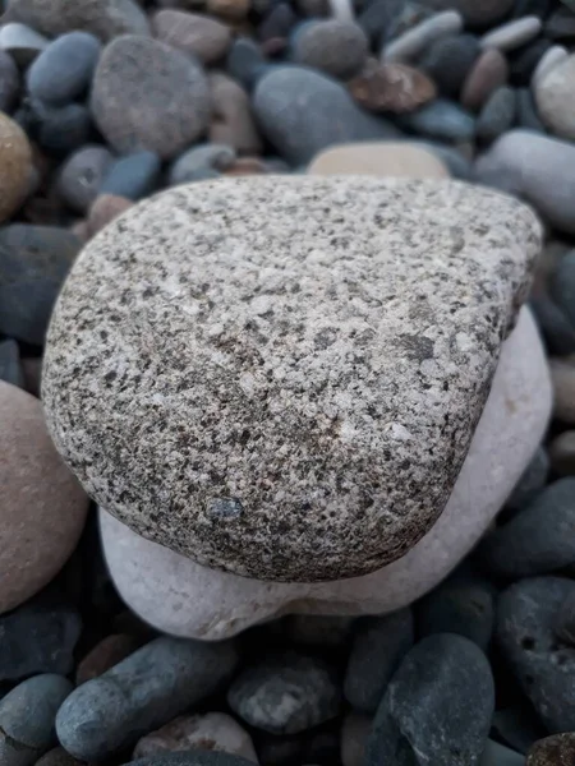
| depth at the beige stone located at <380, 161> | 38.1 centimetres |
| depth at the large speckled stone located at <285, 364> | 26.4 centimetres |
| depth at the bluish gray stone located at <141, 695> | 28.2 centimetres |
